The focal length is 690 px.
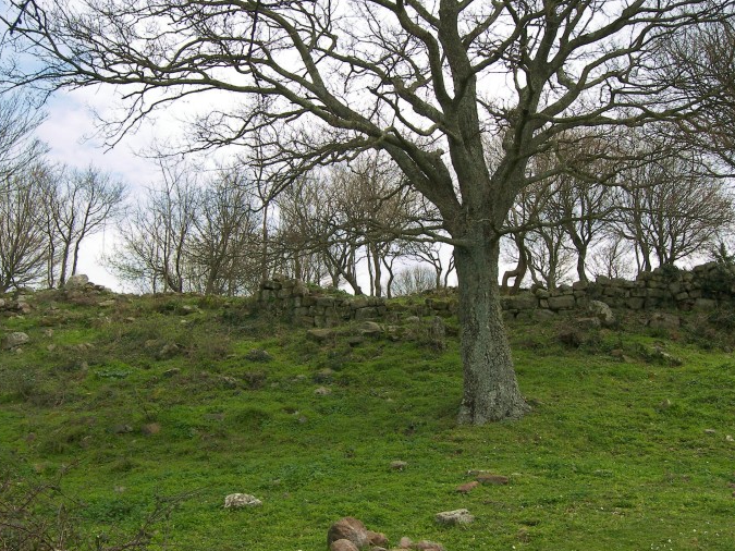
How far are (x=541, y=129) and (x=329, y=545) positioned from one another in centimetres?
972

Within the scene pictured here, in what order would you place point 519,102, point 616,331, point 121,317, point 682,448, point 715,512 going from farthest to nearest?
point 121,317
point 616,331
point 519,102
point 682,448
point 715,512

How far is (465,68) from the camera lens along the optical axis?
10938 millimetres

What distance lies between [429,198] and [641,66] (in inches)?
156

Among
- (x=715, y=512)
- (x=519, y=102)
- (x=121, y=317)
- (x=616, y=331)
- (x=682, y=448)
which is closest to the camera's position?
(x=715, y=512)

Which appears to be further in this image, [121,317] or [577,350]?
[121,317]

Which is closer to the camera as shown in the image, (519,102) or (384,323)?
(519,102)

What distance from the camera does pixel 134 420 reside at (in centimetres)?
1080

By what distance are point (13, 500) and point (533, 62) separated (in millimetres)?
9356

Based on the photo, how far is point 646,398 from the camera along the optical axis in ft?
36.0

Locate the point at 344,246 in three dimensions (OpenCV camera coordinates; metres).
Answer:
(-0.36, -0.46, 10.96)

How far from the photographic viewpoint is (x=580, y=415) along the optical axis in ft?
33.8

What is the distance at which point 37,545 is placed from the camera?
3.12 metres

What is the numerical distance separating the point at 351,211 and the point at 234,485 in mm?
4435

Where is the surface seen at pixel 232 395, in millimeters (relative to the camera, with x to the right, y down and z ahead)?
(-2348, 2094, 11973)

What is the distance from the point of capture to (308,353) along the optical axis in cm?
1415

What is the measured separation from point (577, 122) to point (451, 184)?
2.15m

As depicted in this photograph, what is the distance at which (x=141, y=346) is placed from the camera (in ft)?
48.3

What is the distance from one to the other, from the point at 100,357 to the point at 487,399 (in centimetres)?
808

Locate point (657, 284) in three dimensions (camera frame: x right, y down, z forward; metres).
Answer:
(6.44, 0.21, 15.38)

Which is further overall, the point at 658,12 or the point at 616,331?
the point at 616,331

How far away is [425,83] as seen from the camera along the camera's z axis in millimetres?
12261

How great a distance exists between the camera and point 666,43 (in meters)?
14.7
